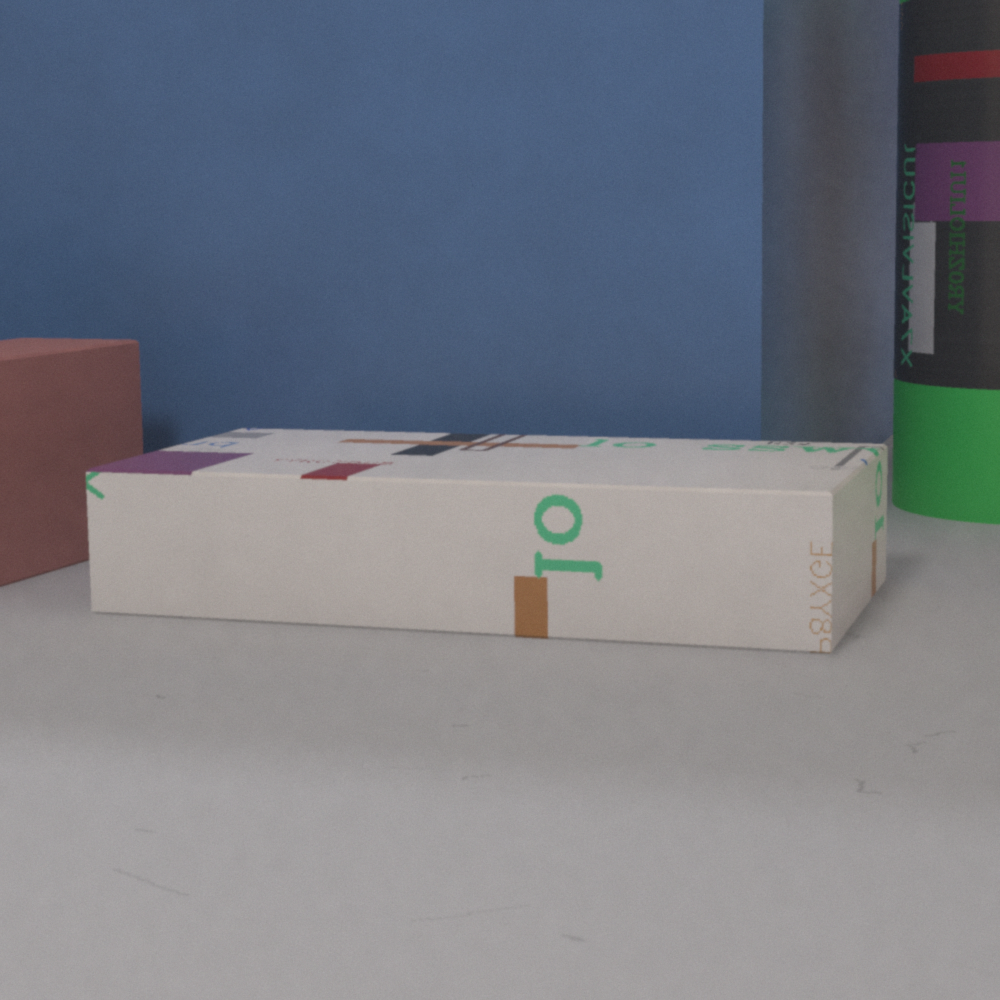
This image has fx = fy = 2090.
- point (222, 541) vs point (867, 100) closest: Point (222, 541).
- 3D dist the box at (498, 535) to point (741, 48): 174 millimetres.
- depth of the box at (498, 535): 469 millimetres.
- farther one between point (10, 439) and point (426, 810): Point (10, 439).
